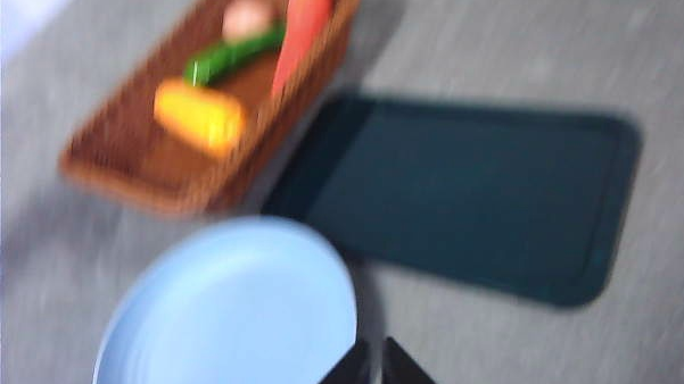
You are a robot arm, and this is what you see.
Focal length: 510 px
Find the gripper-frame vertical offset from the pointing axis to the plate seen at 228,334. 142mm down.
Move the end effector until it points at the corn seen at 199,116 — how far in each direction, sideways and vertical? 155mm left, 1mm up.
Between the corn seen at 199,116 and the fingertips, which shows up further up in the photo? The corn seen at 199,116.
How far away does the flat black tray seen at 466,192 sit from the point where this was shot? 380mm.
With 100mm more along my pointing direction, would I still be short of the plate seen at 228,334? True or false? True.
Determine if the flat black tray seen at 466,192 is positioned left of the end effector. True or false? False.
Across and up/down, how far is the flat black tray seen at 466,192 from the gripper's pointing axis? 68mm right, 39mm down.
